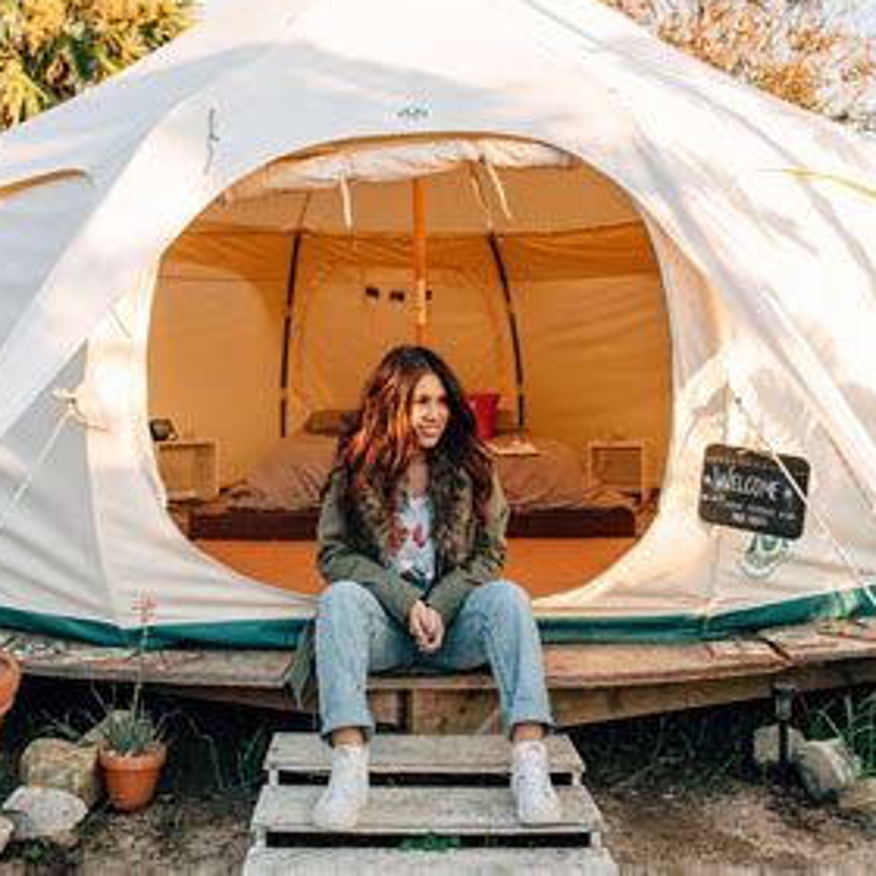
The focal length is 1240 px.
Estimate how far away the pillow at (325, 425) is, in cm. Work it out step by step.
Edge pixels: (303, 422), (353, 423)
True size ~ 27.3 cm
Size in pixels = sqrt((353 - 303)**2 + (423 - 422)**2) = 50 px
Depth = focal length * true size / size in pixels = 1240 * 27.3 / 50 = 677.0 cm
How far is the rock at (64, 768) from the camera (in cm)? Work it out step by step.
Edge pixels: (21, 754), (101, 781)
True size ~ 23.6 cm
Size in pixels = sqrt((101 - 21)**2 + (781 - 754)**2) = 84 px
Depth = focal length * true size / size in pixels = 1240 * 23.6 / 84 = 348.4 cm
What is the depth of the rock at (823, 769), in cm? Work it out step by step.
Edge pixels: (795, 769), (861, 769)
True size ~ 19.8 cm
Size in pixels = 861 - 795 = 66 px
Depth = focal length * true size / size in pixels = 1240 * 19.8 / 66 = 372.0 cm
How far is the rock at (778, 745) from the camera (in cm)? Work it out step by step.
Edge pixels: (751, 742), (805, 742)
True size ~ 17.1 cm
Size in pixels = 805 - 751 = 54 px
Depth = focal length * true size / size in pixels = 1240 * 17.1 / 54 = 392.7 cm
